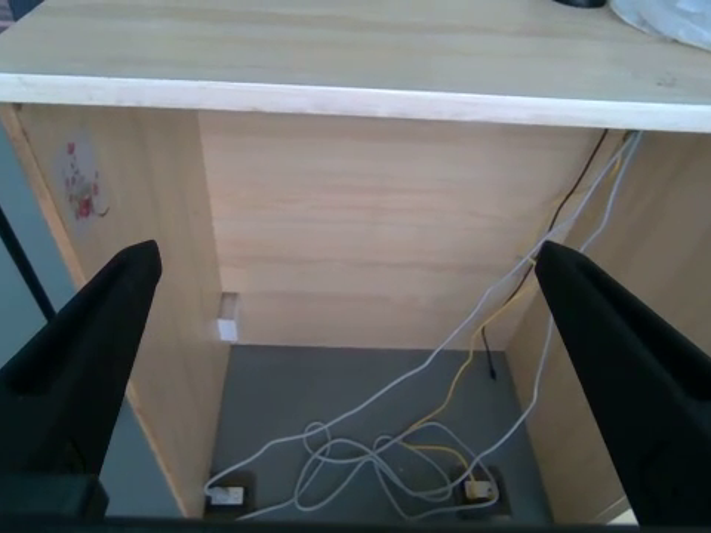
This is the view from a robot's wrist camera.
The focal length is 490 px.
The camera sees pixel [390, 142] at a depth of 900 mm.
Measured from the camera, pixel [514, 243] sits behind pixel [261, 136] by 227 mm.
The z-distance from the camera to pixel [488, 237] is 1079 mm.
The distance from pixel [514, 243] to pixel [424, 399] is 445 mm.
